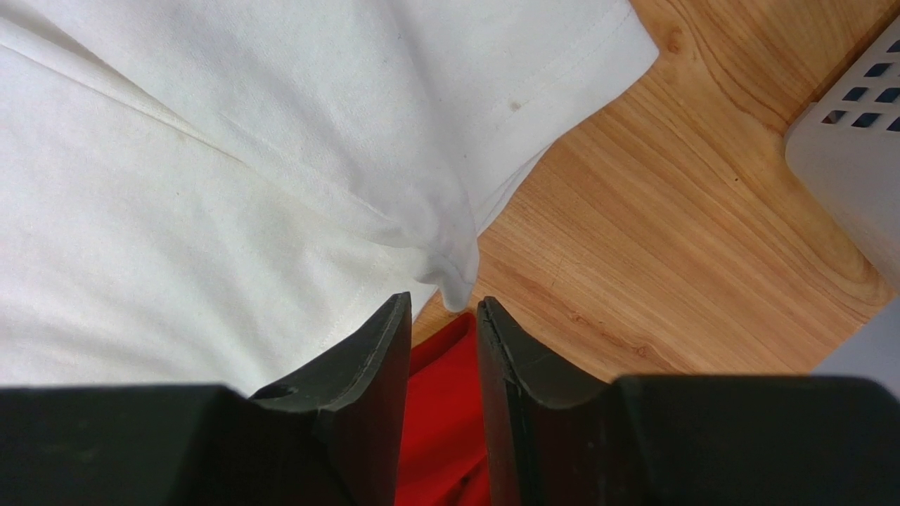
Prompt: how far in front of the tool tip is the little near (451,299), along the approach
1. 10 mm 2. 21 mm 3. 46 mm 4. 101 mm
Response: 2

